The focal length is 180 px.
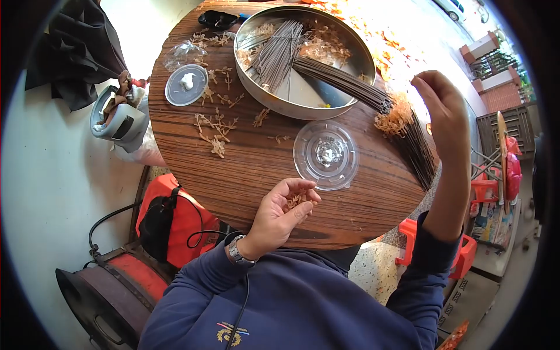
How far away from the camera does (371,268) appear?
1069mm

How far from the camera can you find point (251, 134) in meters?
0.326

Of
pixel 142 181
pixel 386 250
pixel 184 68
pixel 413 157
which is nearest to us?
pixel 184 68

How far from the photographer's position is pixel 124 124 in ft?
1.487

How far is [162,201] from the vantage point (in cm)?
52.8

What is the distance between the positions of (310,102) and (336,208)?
22.4cm

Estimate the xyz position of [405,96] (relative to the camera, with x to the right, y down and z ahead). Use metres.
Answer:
(0.322, -0.206, 0.316)

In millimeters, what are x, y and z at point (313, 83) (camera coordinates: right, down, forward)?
(84, -204, 335)

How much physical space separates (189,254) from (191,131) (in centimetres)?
45.7

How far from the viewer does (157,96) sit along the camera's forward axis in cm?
30.6

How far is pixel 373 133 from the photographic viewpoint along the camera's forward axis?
0.350 meters

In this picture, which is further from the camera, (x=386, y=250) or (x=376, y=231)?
(x=386, y=250)

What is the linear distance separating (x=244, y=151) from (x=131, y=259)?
0.741 meters

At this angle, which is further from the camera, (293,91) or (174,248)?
(174,248)

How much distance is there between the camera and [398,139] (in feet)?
1.135

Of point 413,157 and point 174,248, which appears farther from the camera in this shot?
point 174,248

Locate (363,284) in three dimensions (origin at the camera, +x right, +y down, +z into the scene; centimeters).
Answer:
(68.3, 80.4, 106.6)

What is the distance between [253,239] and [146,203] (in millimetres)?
526

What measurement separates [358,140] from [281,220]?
237mm

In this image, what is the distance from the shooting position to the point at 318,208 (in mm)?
345

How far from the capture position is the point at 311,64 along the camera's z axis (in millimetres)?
316

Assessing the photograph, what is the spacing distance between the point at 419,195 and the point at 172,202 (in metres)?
0.754

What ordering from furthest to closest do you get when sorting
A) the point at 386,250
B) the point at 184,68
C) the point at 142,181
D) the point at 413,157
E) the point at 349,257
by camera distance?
the point at 386,250, the point at 142,181, the point at 349,257, the point at 413,157, the point at 184,68
